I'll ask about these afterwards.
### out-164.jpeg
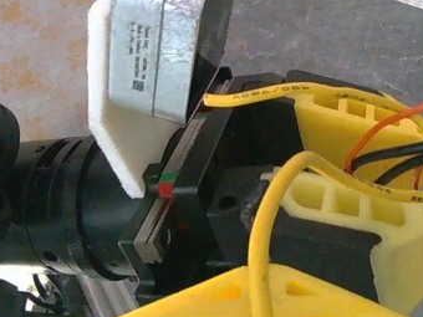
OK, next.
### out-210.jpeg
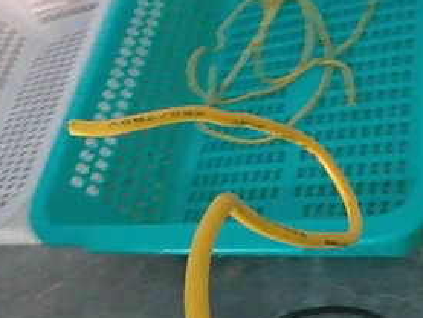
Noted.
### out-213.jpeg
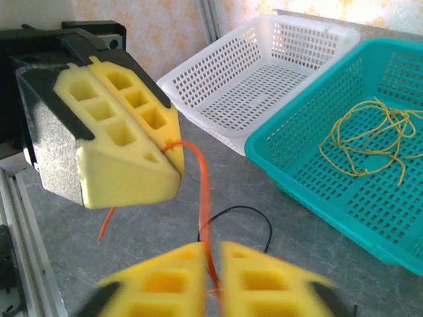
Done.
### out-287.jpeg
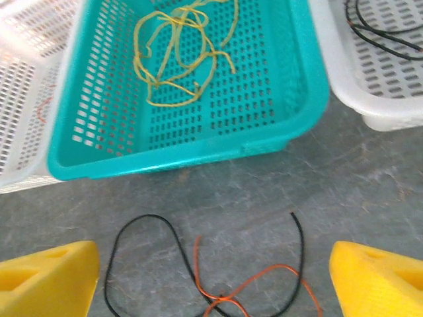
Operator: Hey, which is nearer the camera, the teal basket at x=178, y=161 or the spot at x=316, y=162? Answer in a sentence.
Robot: The teal basket at x=178, y=161 and the spot at x=316, y=162 differ in depth, and the closer of them is the teal basket at x=178, y=161.
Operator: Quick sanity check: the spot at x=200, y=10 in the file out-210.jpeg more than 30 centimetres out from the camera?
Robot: yes
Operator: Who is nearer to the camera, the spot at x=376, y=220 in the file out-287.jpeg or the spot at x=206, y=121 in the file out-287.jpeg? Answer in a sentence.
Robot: When the spot at x=376, y=220 in the file out-287.jpeg and the spot at x=206, y=121 in the file out-287.jpeg are compared by distance to the camera, the closer is the spot at x=376, y=220 in the file out-287.jpeg.
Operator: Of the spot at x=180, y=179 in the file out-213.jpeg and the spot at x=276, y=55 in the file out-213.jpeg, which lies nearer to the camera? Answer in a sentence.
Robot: Of the spot at x=180, y=179 in the file out-213.jpeg and the spot at x=276, y=55 in the file out-213.jpeg, nearest the camera position is the spot at x=180, y=179 in the file out-213.jpeg.
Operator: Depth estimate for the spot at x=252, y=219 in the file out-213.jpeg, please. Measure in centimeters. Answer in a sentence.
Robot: The spot at x=252, y=219 in the file out-213.jpeg has a depth from the camera of 40.7 centimetres.
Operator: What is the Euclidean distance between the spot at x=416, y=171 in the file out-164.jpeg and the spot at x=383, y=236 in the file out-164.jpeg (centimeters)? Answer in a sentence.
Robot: The straight-line distance between the spot at x=416, y=171 in the file out-164.jpeg and the spot at x=383, y=236 in the file out-164.jpeg is 5.3 centimetres.
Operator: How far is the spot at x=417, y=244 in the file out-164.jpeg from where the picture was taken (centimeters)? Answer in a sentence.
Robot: The spot at x=417, y=244 in the file out-164.jpeg lies at roughly 12.9 centimetres from the camera.
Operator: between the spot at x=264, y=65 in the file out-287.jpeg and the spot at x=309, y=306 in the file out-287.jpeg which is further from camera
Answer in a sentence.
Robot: Seen from the camera, of the spot at x=264, y=65 in the file out-287.jpeg and the spot at x=309, y=306 in the file out-287.jpeg the further one is the spot at x=264, y=65 in the file out-287.jpeg.
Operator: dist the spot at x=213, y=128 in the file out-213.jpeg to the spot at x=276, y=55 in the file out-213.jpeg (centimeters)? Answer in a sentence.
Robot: Between the spot at x=213, y=128 in the file out-213.jpeg and the spot at x=276, y=55 in the file out-213.jpeg, the distance is 35.9 centimetres.
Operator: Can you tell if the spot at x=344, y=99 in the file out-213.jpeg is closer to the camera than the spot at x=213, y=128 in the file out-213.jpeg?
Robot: no
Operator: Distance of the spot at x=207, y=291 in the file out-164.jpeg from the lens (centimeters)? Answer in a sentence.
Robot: The range from the camera to the spot at x=207, y=291 in the file out-164.jpeg is 8.2 centimetres.
